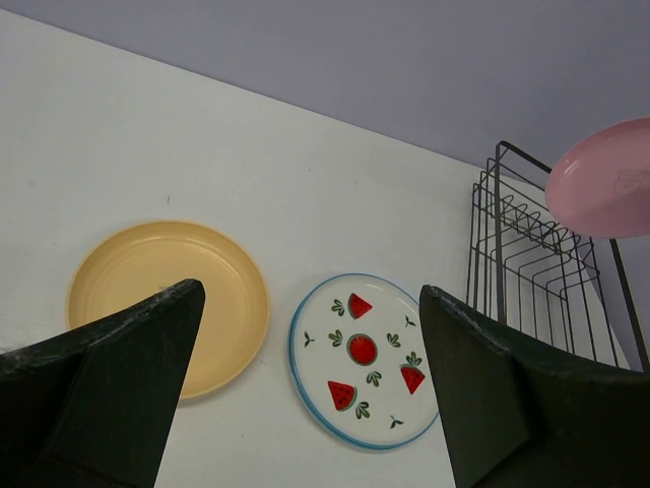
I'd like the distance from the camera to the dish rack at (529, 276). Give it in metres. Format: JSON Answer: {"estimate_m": 0.708}
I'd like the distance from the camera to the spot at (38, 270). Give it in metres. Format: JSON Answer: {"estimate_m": 0.394}
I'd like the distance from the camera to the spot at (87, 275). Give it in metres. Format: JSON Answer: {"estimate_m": 0.400}
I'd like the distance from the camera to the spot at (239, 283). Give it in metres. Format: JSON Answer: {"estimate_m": 0.468}
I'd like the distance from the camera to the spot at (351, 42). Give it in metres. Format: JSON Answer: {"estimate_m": 0.610}
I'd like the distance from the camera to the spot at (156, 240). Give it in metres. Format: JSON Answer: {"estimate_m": 0.453}
